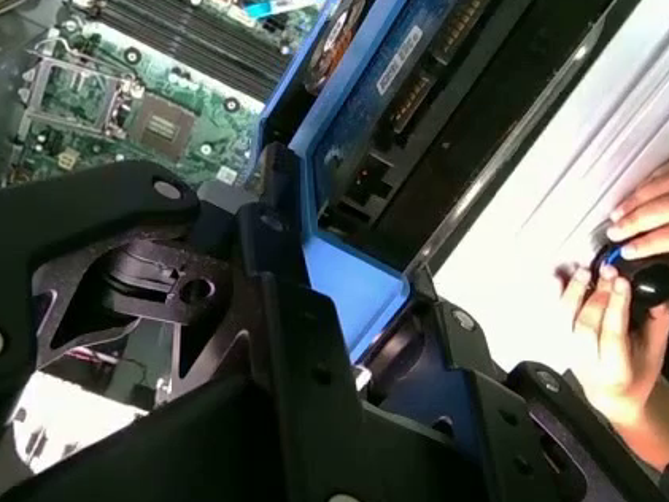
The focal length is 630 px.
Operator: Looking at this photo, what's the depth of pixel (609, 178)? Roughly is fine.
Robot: 52 centimetres
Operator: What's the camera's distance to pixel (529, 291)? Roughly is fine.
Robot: 57 centimetres
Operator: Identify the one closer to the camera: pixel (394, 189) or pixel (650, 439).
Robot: Pixel (394, 189)
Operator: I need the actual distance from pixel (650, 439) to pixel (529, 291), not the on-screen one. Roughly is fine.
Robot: 17 centimetres
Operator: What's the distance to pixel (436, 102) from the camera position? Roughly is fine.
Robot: 14 centimetres
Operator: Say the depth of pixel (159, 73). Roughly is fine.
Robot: 43 centimetres
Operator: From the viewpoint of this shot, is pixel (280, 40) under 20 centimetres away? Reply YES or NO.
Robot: NO
